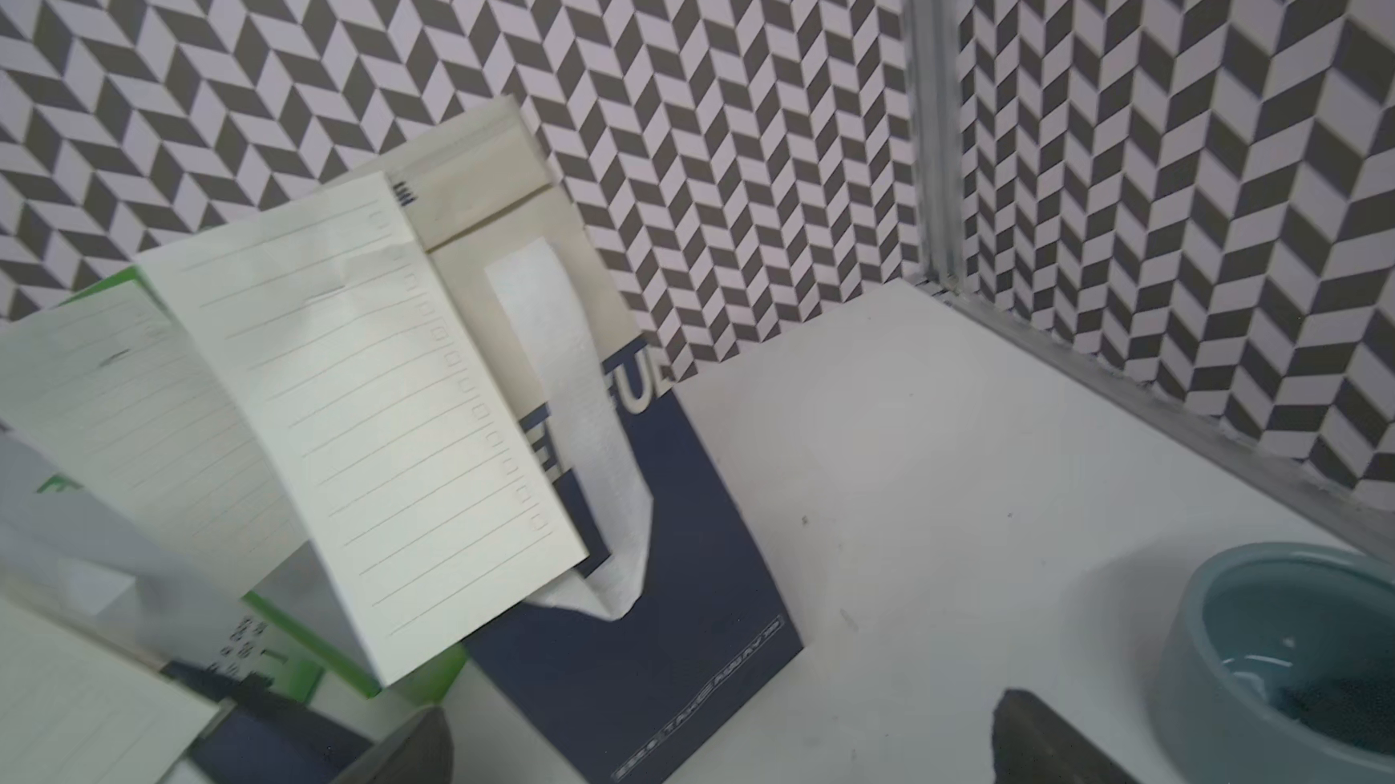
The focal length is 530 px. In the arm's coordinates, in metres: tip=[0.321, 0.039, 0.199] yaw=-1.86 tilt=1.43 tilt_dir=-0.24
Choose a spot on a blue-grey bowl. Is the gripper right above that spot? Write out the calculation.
Blue-grey bowl: at (1295, 691)
Going straight down, the gripper lands: below the image
Offset right in the image ≈ 0.191 m
Offset up in the image ≈ 0.067 m
Image right, in the arm's axes = (cos(yaw), sin(yaw)) = (cos(-1.86), sin(-1.86)) = (-0.285, -0.958)
Image up, in the arm's axes = (-sin(yaw), cos(yaw)) = (0.958, -0.285)
Move = offset right * image right + offset up * image up = 0.191 * (-0.285, -0.958) + 0.067 * (0.958, -0.285) = (0.010, -0.202) m
Goal = tip + move = (0.321, 0.039) + (0.010, -0.202) = (0.331, -0.163) m
Length of the move = sqrt(0.010^2 + (-0.202)^2) = 0.202 m
Lined up (within 0.02 m)? 0.202 >= 0.02, so no
